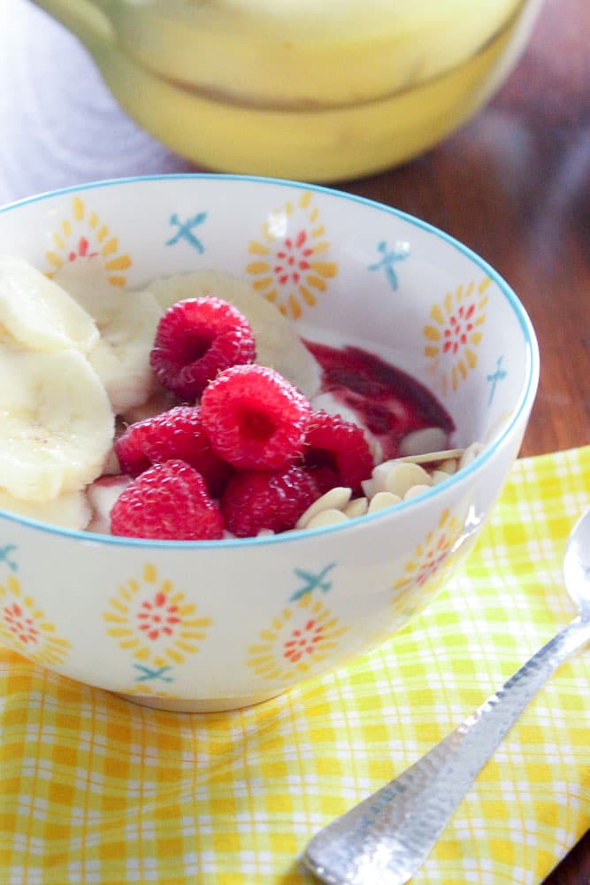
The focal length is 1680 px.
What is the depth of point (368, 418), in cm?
34.5
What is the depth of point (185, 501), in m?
0.297
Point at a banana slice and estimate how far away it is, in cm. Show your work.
Pixel: (259, 318)
Endpoints: (180, 273), (319, 373)
Size in pixels = sqrt((319 - 180)^2 + (373 - 273)^2) = 171 px
Actual size: about 3.7 cm
Depth = focal length * actual size / size in pixels = 1680 * 3.7 / 171 = 36.4 cm
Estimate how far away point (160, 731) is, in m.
0.314
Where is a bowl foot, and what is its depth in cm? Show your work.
Pixel: (199, 704)
Endpoints: (116, 696), (284, 690)
Size in pixels = sqrt((284 - 116)^2 + (696 - 690)^2) = 168 px
Actual size: about 3.1 cm
Depth = focal length * actual size / size in pixels = 1680 * 3.1 / 168 = 31.0 cm
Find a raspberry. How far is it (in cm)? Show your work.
Pixel: (172, 445)
Endpoints: (121, 434), (230, 467)
Size in pixels = sqrt((230 - 121)^2 + (467 - 434)^2) = 114 px
Actual size: about 2.1 cm
Depth = focal length * actual size / size in pixels = 1680 * 2.1 / 114 = 30.9 cm
